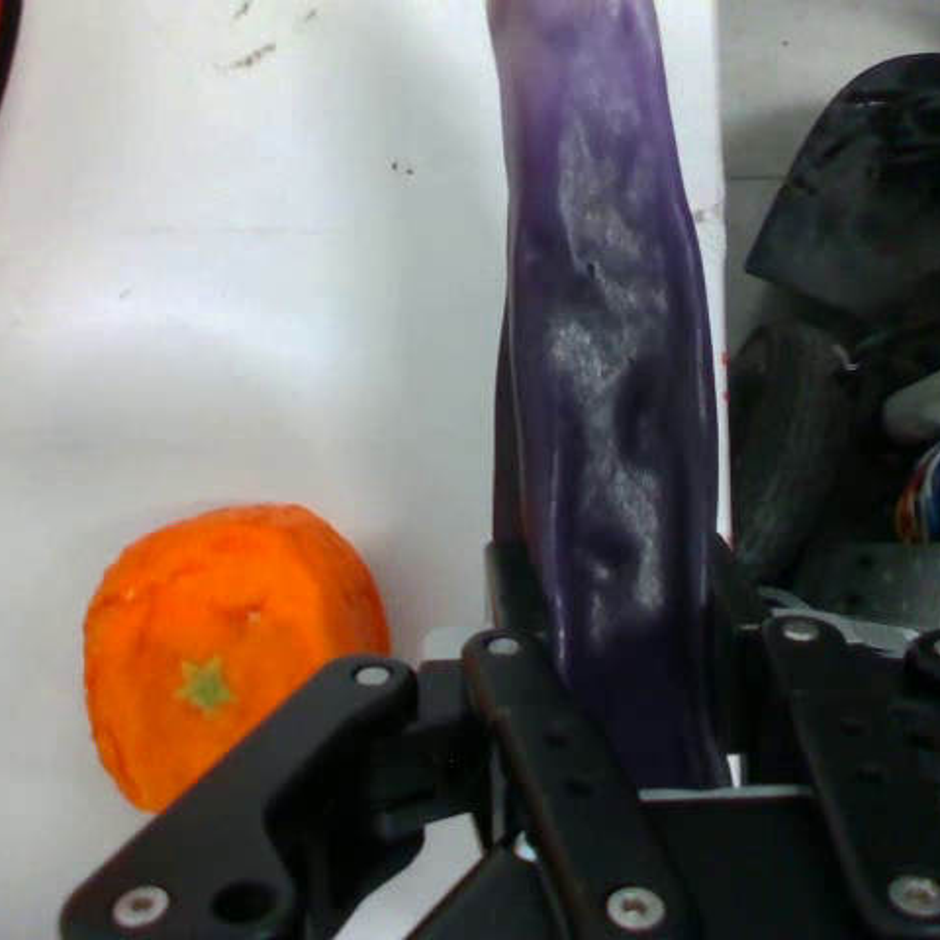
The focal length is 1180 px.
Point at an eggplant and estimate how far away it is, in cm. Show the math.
Position in the image: (604, 412)
Endpoints: (514, 398), (713, 386)
Span in the image = sqrt((713 - 514)**2 + (398 - 386)**2) = 199 px
Actual span ~ 3.0 cm
Distance from the camera = focal length * actual span / span in the image = 1180 * 3.0 / 199 = 17.8 cm
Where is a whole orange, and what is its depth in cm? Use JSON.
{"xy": [234, 647], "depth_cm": 20.3}
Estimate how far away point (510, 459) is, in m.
0.19
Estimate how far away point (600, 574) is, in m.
0.17
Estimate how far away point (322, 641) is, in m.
0.21
